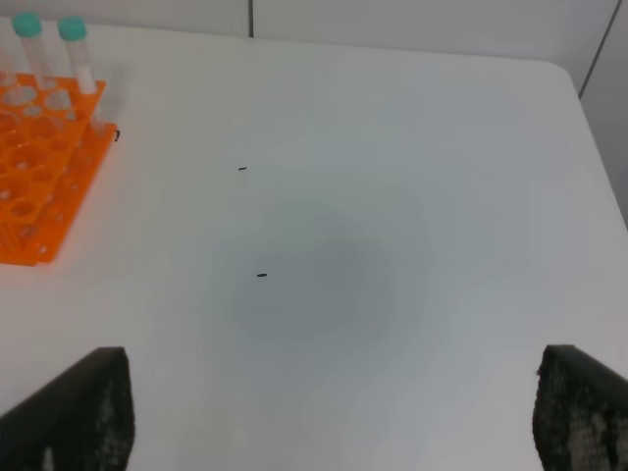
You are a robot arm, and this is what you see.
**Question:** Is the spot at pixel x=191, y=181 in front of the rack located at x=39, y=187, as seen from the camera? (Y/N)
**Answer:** N

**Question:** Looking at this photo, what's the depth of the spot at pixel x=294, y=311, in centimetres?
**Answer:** The spot at pixel x=294, y=311 sits about 45.4 centimetres away.

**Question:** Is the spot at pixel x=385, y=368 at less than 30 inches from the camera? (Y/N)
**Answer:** Y

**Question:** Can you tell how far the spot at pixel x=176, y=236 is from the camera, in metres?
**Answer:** It's 0.496 metres away.

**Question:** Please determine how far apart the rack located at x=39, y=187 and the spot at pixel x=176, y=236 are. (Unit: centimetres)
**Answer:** My estimate is 10.8 centimetres.

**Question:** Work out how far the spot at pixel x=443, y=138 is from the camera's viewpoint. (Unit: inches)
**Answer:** It's about 23.6 inches away.

